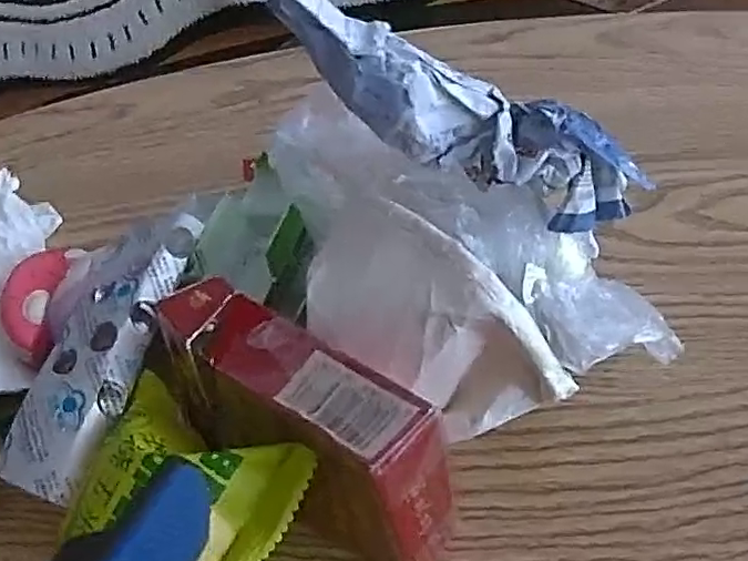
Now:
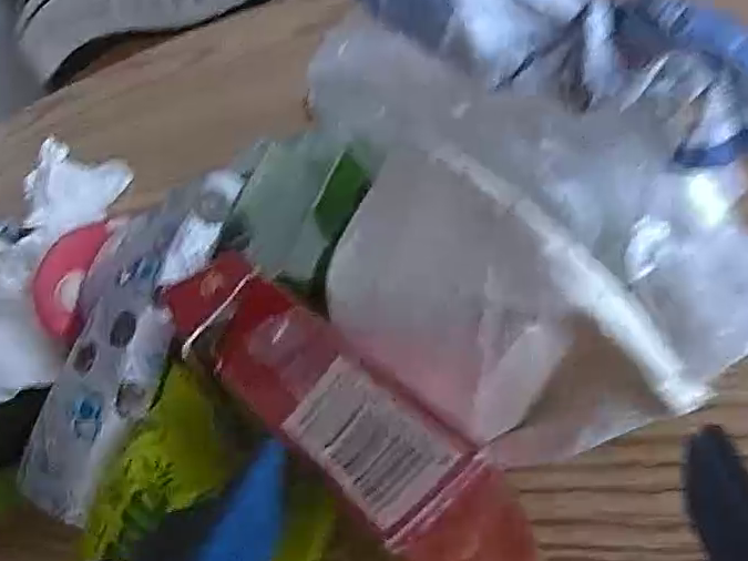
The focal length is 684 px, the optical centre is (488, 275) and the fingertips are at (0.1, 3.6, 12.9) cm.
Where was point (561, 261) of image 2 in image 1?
[484, 283]
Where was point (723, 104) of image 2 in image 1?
[588, 185]
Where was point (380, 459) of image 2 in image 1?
[357, 417]
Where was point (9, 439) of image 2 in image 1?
out of view
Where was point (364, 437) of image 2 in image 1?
[343, 403]
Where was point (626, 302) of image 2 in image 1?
[527, 314]
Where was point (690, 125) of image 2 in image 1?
[565, 199]
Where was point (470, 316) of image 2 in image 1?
[417, 319]
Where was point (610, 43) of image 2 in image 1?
[510, 137]
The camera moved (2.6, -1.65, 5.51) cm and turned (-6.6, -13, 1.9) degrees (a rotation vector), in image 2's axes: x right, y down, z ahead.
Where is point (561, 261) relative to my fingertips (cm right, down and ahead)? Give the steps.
Match in image 1: (484, 283)
Lens distortion: small
With the camera's turn undone = (484, 283) rotated by (6.6, 13, -1.9) degrees = (641, 200)
Parallax in x = 641 − 561 = 80 px
Pixels from centre = 641 − 488 = 153 px
Depth = (focal length × move right − pixels from centre × move ahead) ÷ parallax = (684 × 2.6 − 153 × 5.51) ÷ 80 = (1778.4 − 843.03) ÷ 80 = 935.37 ÷ 80 = 11.7 cm
Right of the camera = (x − centre x) × depth ÷ focal length = (561 − 488) × 11.7 ÷ 684 = 1.2 cm
Down from the camera = (y − centre y) × depth ÷ focal length = (261 − 275) × 11.7 ÷ 684 = -0.2 cm
From the fingertips = (right, down, depth) − fingertips = (1.2, -0.2, 11.7) − (0.1, 3.6, 12.9) = (1.1, -3.8, -1.2) cm
Between the fingers? no
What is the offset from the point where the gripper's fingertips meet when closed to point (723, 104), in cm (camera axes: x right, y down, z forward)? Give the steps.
Match in image 1: (588, 185)
Lens distortion: too large to triangulate
Depth ≈ 14.1 cm
Right of the camera ≈ 5.2 cm
Down from the camera ≈ -3.8 cm
From the fingertips = (right, down, depth) − fingertips = (5.2, -3.8, 14.1) − (0.1, 3.6, 12.9) = (5.1, -7.4, 1.2) cm
Between the fingers? no
